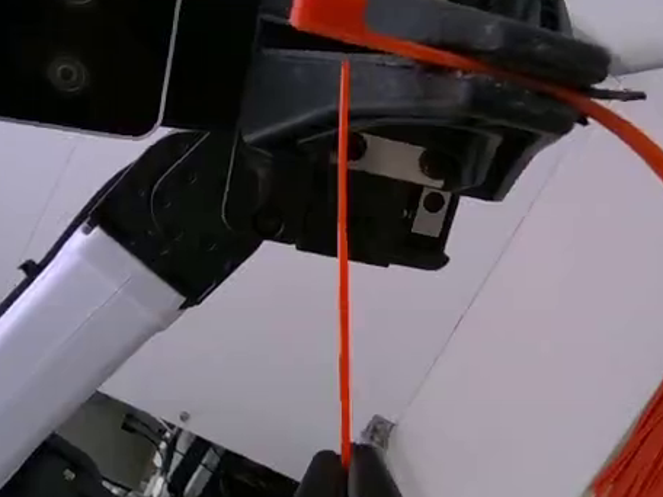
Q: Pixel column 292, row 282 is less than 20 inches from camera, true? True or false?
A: False
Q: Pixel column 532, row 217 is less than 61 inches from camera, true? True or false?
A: True
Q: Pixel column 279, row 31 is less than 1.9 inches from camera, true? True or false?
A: False
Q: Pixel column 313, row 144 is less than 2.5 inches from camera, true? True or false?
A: False
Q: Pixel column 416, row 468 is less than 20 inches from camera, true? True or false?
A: False
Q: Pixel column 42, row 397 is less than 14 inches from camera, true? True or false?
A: True
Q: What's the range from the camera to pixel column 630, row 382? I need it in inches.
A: Roughly 20.1 inches from the viewpoint.
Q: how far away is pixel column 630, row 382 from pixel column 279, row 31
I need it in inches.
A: Straight line: 20.1 inches.
